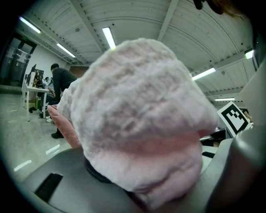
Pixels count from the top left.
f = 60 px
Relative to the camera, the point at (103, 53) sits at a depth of 77.5in.
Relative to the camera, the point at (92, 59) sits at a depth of 107.0in.
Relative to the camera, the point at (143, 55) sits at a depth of 2.2in.
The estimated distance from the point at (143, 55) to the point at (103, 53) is 123.1in.
